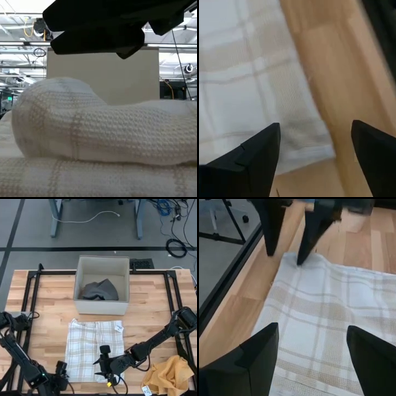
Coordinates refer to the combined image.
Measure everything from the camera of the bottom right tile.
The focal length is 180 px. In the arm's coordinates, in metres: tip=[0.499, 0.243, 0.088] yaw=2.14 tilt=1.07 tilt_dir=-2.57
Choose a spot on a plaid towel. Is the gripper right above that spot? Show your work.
Plaid towel: pixel (363, 321)
Where the gripper would land: (308, 377)
Error right in the picture ≈ 0.067 m
Error up in the picture ≈ 0.063 m
Picture right, in the arm's axes = (cos(yaw), sin(yaw)) = (cos(2.14), sin(2.14)) = (-0.539, 0.842)
Picture up, in the arm's axes = (-sin(yaw), cos(yaw)) = (-0.842, -0.539)
Move = error right × picture right + error up × picture up = 0.067 × (-0.539, 0.842) + 0.063 × (-0.842, -0.539) = (-0.089, 0.022) m
Target = tip + move = (0.499, 0.243) + (-0.089, 0.022) = (0.410, 0.265) m
Distance to move = √((-0.089)² + 0.022²) = 0.092 m
Lined up (within 0.02 m)? 0.092 ≥ 0.02, so no
